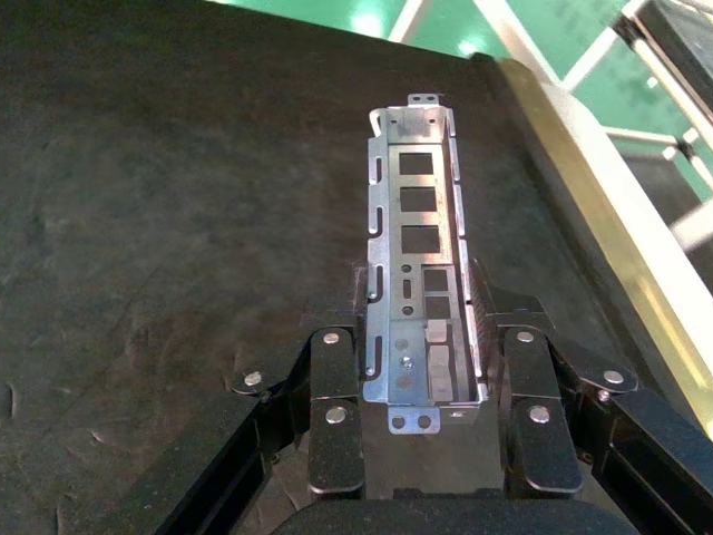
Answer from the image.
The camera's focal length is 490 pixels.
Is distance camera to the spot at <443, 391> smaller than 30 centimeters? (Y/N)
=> Y
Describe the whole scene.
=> A black two-fingered gripper is positioned around a silver sheet-metal bracket above a dark, worn surface. A pale frame edge runs along the right side of the surface. Beyond it are a green floor and some light-coloured metal framework.
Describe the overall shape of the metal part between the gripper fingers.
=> It is a long, narrow rectangular tray-like bracket with cut-outs and raised sides.
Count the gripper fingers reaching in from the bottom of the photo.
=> Two fingers
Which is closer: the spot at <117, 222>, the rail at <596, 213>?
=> The spot at <117, 222> is closest.
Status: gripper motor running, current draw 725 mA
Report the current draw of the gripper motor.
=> The gripper motor is drawing 725 mA.
